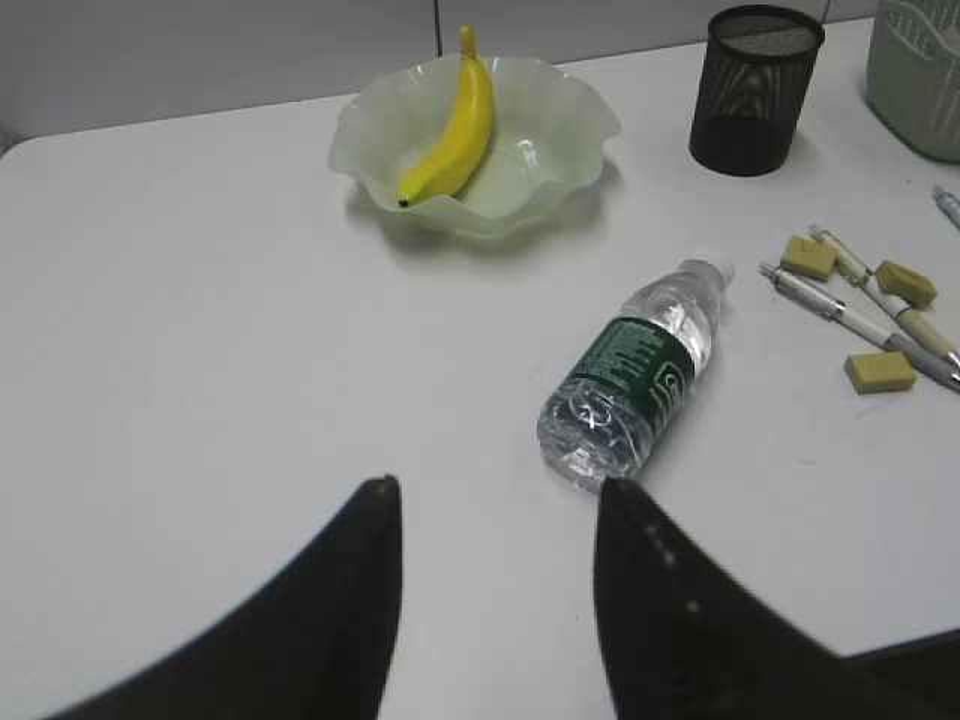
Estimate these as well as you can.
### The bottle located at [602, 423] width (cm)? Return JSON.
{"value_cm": 5.5}

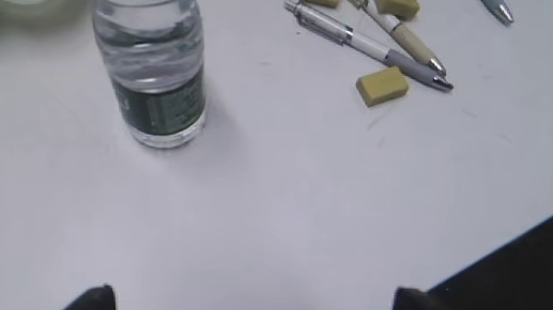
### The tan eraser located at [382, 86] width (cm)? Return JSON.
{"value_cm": 2.2}

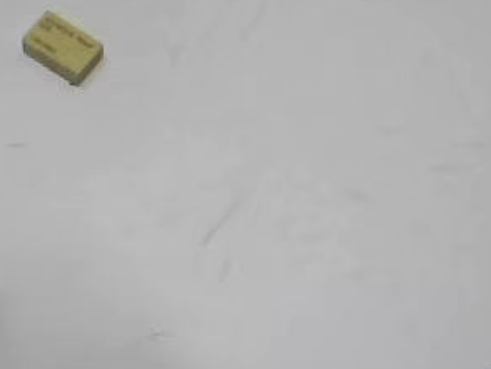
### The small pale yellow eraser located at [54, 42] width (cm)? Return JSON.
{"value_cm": 2.2}

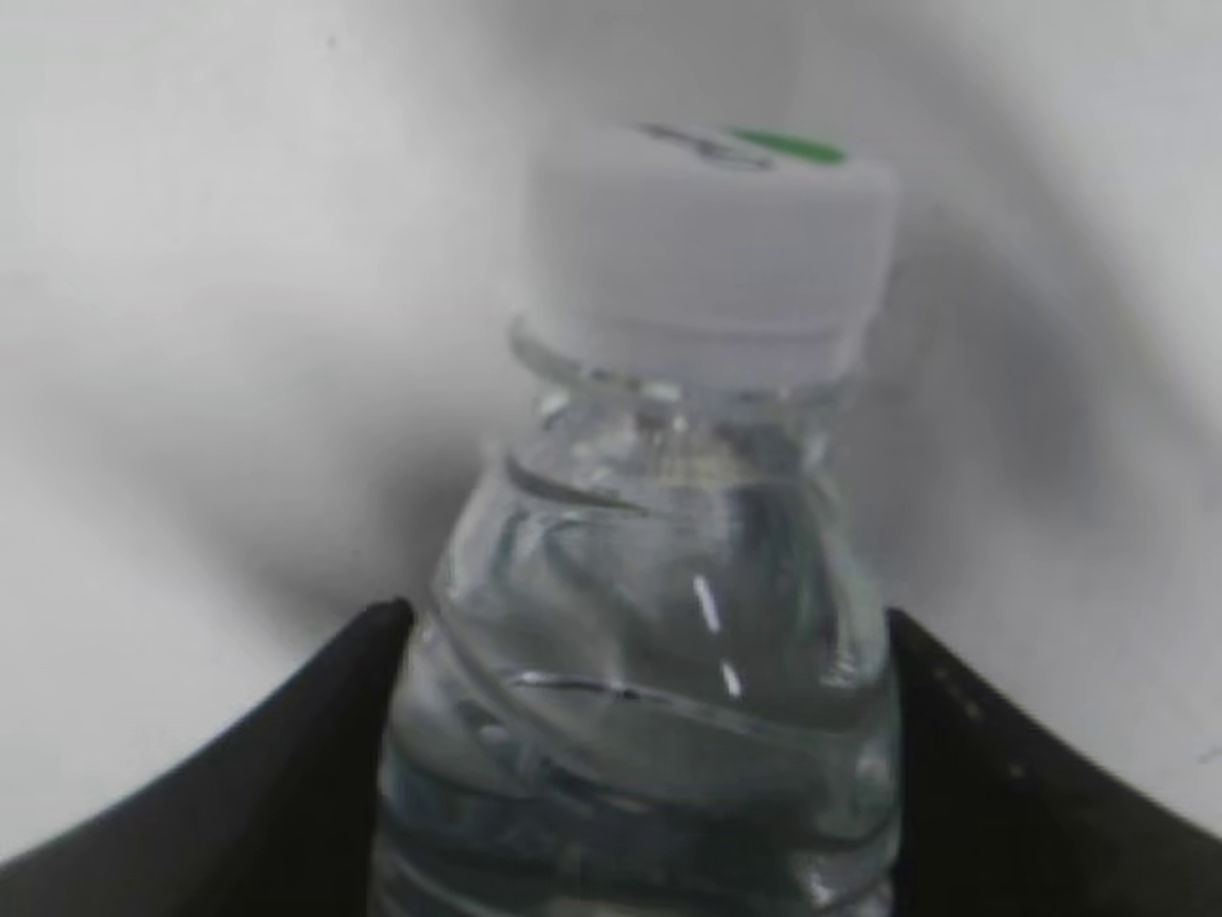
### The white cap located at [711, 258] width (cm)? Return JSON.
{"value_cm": 3.1}

